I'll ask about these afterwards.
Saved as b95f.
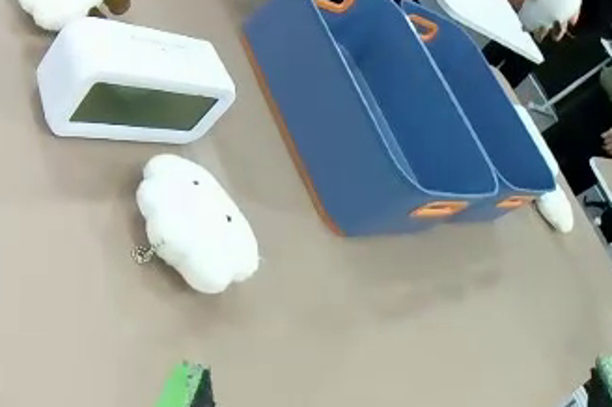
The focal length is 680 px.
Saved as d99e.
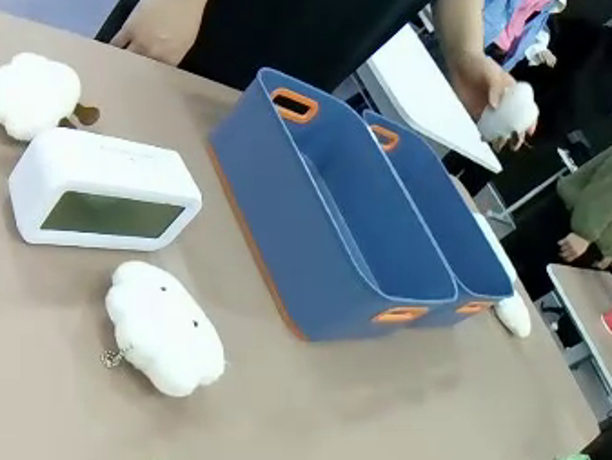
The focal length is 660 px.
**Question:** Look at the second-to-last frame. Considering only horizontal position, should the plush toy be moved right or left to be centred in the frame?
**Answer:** Right.

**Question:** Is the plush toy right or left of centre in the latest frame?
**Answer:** Left.

